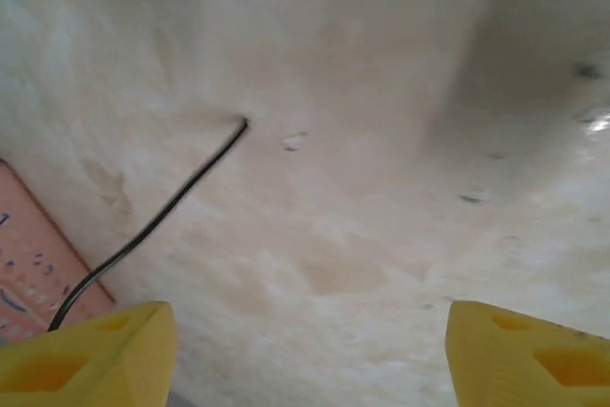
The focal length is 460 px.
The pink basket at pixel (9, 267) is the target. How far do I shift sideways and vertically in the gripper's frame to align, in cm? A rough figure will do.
18 centimetres left and 11 centimetres down
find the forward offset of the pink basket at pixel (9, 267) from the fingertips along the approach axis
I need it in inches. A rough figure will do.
6 inches
